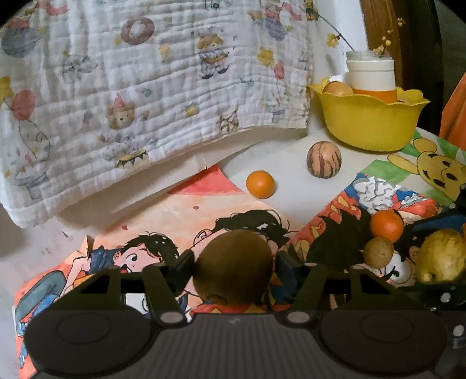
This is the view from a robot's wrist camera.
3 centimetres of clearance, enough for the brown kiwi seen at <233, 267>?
No
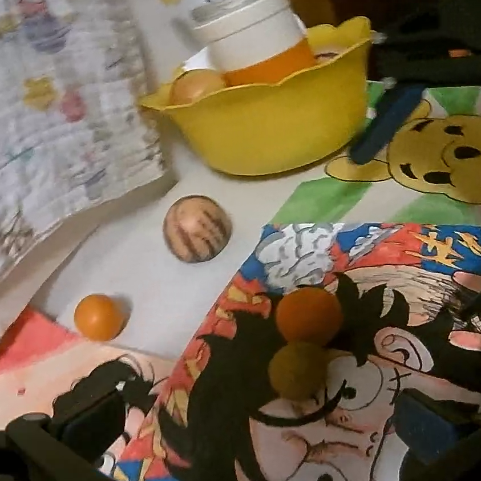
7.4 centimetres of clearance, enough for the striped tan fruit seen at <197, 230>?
Yes
